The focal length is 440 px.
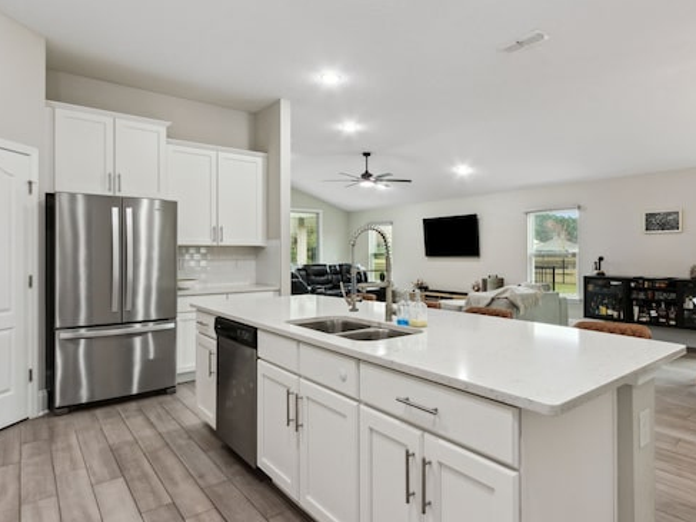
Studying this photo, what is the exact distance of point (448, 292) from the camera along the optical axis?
874 cm

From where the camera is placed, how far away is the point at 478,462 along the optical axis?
121cm

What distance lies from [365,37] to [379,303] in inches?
80.0

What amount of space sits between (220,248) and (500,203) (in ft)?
16.4

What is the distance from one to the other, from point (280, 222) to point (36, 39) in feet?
8.06

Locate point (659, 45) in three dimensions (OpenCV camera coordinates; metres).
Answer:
(2.43, -1.68, 3.24)

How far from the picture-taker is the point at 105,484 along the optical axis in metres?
2.51

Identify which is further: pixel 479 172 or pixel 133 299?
pixel 479 172

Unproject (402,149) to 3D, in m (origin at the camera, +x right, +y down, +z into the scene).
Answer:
(0.84, -1.69, 6.60)

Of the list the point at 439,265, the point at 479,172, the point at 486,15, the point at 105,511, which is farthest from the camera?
the point at 439,265

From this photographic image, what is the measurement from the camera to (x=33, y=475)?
264cm

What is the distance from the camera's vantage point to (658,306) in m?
5.42

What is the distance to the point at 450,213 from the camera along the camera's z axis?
8.71m

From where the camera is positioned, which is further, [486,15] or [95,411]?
[95,411]

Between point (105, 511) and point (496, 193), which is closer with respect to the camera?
point (105, 511)

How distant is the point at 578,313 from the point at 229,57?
6.01 m

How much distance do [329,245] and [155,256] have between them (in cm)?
705

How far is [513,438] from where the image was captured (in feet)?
3.65

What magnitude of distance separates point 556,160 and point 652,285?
6.76 feet

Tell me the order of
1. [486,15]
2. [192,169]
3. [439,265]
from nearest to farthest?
[486,15]
[192,169]
[439,265]

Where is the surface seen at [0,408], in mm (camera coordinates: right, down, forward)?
(-2436, 1037, 3338)

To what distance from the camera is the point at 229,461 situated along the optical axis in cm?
274

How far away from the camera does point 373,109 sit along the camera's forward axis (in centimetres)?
502
